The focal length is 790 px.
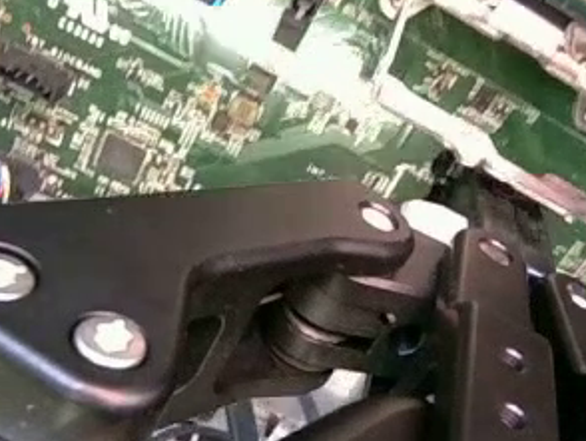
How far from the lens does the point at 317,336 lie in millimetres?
117

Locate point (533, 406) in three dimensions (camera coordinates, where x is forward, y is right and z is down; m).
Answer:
(0.086, 0.027, 0.021)

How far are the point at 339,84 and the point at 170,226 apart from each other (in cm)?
11.6

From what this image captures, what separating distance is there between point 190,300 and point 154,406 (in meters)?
0.018

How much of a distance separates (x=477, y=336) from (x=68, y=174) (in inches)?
6.36

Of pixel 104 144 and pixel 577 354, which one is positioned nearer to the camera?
pixel 577 354

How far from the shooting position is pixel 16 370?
71 mm

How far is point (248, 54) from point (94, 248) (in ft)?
0.413

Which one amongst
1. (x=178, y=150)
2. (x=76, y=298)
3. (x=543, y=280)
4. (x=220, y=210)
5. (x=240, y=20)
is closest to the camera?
(x=76, y=298)

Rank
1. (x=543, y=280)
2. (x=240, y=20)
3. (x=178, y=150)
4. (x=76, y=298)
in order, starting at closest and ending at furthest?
(x=76, y=298)
(x=543, y=280)
(x=240, y=20)
(x=178, y=150)

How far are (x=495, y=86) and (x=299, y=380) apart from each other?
0.362 ft

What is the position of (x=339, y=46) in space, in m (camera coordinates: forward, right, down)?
(0.199, 0.012, -0.043)

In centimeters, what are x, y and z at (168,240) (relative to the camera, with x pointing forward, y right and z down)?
(9.3, -1.4, 0.2)

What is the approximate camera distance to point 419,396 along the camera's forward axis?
3.87 inches

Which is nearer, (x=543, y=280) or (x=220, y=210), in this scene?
(x=220, y=210)

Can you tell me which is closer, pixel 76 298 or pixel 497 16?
pixel 76 298

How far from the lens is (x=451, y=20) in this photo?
0.190 meters

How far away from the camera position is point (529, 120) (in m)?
0.199

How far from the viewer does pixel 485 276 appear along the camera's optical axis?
0.115m

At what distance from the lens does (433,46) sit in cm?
19.4

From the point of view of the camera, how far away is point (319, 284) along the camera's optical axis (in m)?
0.113

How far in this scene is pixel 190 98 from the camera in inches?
8.39

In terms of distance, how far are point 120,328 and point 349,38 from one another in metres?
0.135
